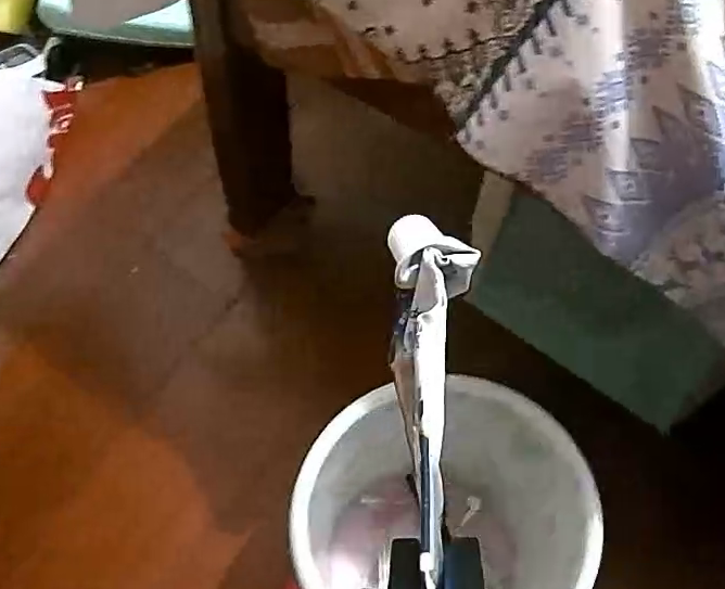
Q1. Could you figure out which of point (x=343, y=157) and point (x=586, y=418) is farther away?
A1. Point (x=343, y=157) is the more distant one.

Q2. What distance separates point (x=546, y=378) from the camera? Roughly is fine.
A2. Estimated at 619 mm.

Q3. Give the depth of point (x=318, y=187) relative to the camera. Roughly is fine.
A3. That's 723 mm.

